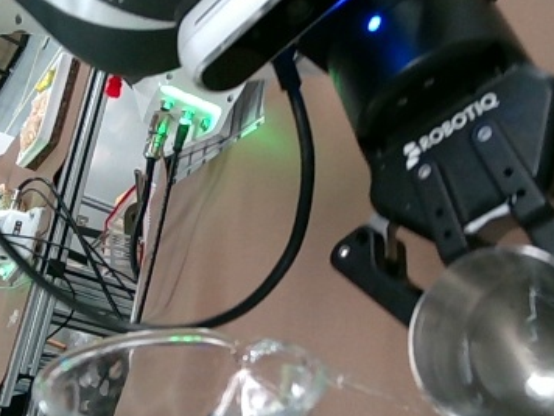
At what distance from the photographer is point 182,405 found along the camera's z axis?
154 mm

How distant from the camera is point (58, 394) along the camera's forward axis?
11.9 centimetres

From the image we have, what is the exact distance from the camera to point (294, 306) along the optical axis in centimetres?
52.5

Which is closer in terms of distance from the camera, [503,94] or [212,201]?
[503,94]

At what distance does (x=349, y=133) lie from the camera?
551mm

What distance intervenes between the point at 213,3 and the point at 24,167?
1866 mm

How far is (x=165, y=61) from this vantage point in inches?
12.20

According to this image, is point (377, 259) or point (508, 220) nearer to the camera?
point (508, 220)

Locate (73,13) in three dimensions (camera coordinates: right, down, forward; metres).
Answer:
(-0.097, -0.093, 0.285)

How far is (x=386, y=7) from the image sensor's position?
0.218 meters

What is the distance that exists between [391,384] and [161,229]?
0.441 meters

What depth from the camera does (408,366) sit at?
40.3cm

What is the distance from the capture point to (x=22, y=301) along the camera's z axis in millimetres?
1345

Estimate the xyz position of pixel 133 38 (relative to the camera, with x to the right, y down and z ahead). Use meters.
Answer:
(-0.070, -0.082, 0.290)

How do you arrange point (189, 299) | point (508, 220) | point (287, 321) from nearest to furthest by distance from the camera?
point (508, 220) < point (287, 321) < point (189, 299)

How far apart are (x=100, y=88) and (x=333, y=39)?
1472 mm

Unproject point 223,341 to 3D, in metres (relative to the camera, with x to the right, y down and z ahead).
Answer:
(-0.014, 0.035, 0.157)

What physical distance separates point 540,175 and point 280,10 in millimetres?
100

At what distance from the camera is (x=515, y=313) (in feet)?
0.646

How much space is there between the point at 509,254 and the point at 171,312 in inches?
22.18

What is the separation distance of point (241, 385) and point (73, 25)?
211mm

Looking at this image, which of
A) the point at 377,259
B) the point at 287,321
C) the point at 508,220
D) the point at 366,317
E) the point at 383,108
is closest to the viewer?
the point at 508,220

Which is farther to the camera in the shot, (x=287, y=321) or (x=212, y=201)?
(x=212, y=201)
